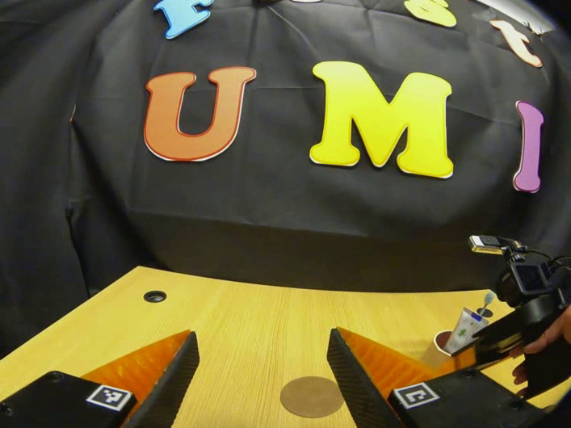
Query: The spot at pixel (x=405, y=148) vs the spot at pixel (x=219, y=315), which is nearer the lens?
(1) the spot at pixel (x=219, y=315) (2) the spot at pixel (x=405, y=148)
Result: (1) the spot at pixel (x=219, y=315)
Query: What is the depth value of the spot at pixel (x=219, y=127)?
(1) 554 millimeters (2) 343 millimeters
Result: (1) 554 millimeters
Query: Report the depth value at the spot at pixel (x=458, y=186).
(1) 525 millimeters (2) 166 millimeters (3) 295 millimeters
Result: (1) 525 millimeters
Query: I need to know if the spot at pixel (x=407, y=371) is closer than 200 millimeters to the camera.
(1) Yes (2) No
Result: (1) Yes
